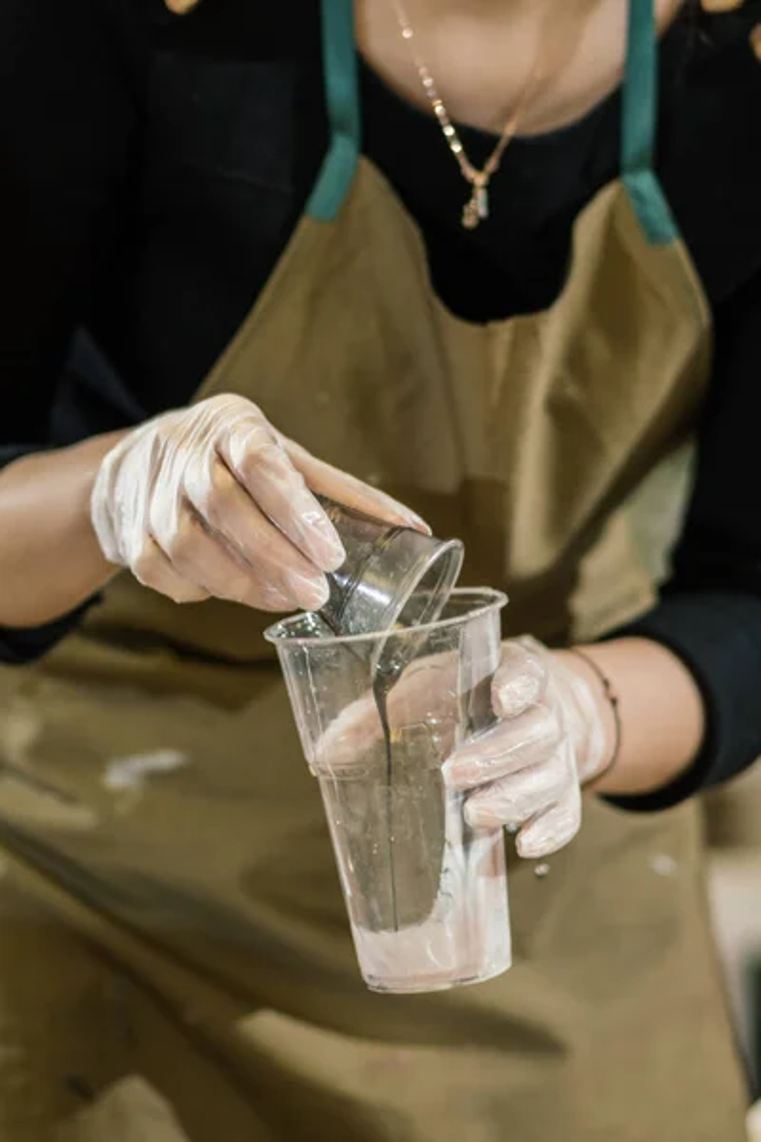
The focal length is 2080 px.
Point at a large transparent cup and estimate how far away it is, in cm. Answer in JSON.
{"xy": [404, 788], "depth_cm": 82.6}
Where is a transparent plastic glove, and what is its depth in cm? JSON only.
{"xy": [225, 509], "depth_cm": 81.0}
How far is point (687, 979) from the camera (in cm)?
112.2
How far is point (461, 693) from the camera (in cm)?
82.3
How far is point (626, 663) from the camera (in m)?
1.02
